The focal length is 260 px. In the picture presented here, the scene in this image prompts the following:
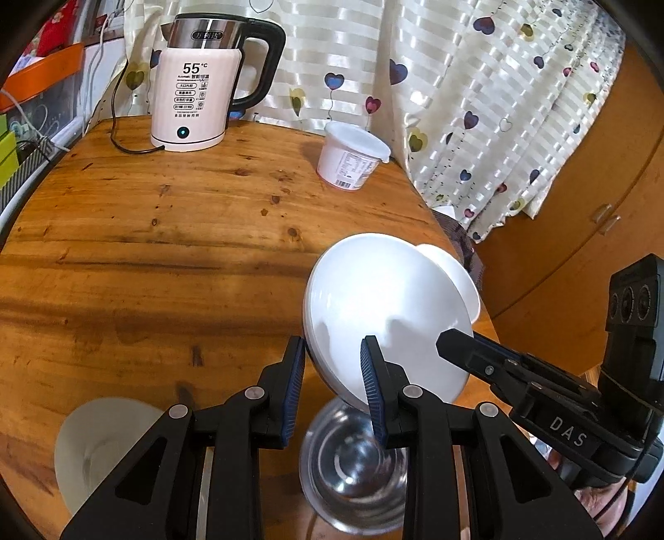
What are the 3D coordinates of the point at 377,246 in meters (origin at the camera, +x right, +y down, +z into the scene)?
(0.030, -0.021, 0.161)

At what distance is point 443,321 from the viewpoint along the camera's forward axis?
16.6 centimetres

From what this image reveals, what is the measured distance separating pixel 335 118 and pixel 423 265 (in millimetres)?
558

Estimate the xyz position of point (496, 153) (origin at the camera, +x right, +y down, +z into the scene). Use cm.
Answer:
(57.9, -43.7, 67.0)

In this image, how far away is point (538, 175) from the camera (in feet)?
2.07

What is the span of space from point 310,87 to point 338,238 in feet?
1.37

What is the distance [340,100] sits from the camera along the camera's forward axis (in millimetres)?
515

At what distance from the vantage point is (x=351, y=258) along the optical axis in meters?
0.15

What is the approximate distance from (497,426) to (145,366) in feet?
0.76

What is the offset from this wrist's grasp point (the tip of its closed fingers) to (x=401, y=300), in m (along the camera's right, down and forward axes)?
(0.049, -0.020, 0.039)

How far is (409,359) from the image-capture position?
0.501ft

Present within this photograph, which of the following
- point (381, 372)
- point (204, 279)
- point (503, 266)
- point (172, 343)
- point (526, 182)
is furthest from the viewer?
point (503, 266)

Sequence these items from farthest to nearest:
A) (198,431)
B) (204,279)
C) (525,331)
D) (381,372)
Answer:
(525,331) → (204,279) → (381,372) → (198,431)

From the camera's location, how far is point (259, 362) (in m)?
0.21

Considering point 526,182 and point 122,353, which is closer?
point 122,353

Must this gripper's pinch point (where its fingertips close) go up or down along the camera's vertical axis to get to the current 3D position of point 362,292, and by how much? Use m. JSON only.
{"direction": "up", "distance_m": 0.026}

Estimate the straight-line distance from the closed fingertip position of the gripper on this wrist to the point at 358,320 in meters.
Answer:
0.03

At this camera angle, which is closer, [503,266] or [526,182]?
[526,182]

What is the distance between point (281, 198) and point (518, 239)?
954 millimetres

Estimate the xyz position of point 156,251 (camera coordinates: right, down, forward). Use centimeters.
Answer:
(-18.4, -2.9, 22.4)

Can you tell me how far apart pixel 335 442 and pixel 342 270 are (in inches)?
5.92

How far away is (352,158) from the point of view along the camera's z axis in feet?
1.19

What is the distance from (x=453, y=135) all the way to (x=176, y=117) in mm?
774

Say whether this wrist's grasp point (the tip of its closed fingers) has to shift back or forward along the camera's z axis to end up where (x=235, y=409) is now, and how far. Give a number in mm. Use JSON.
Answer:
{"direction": "back", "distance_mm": 62}

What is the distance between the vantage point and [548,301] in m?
0.70

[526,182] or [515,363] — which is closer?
[515,363]

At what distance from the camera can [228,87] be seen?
0.979 feet
